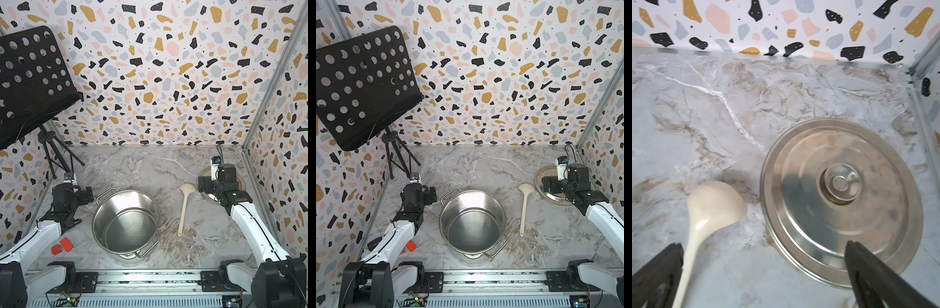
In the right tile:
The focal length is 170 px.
- the spoon at pixel x=716, y=202 lateral displacement from the jaws (cm): left: 6.4
- approach-axis distance from fingertips to the spoon at pixel x=716, y=202 (cm): 10.5
